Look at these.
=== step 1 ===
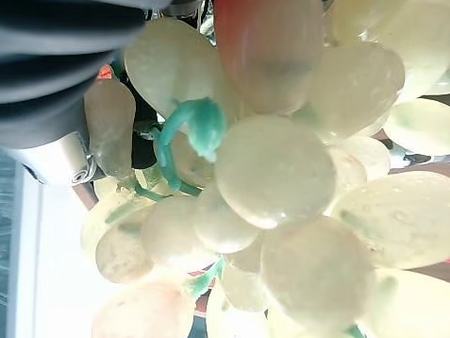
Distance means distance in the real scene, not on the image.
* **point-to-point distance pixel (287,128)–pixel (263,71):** 1.5 centimetres
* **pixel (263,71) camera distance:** 6.4 centimetres
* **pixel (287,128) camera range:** 7.1 centimetres
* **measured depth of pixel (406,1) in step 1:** 9.5 centimetres
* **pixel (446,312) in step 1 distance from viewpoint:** 7.2 centimetres
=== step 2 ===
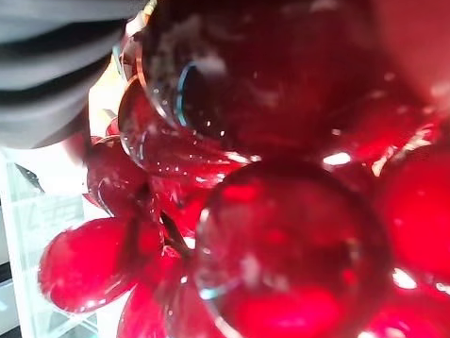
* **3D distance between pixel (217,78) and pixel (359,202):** 3.2 centimetres
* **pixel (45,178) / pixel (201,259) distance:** 9.9 centimetres
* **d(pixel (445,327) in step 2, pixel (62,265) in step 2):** 6.7 centimetres
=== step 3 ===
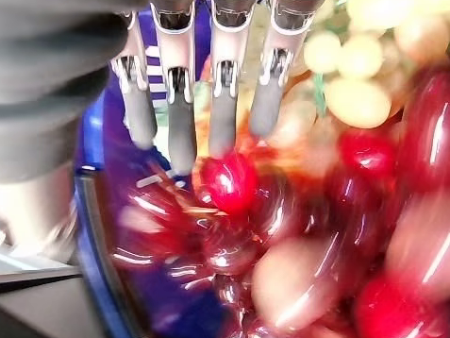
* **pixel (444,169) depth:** 11.5 centimetres
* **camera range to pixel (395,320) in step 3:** 11.1 centimetres
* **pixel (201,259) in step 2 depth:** 4.8 centimetres
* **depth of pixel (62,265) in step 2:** 6.2 centimetres
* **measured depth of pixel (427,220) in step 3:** 11.3 centimetres
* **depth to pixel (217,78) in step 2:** 5.5 centimetres
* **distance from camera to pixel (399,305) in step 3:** 11.2 centimetres
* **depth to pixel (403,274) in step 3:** 11.4 centimetres
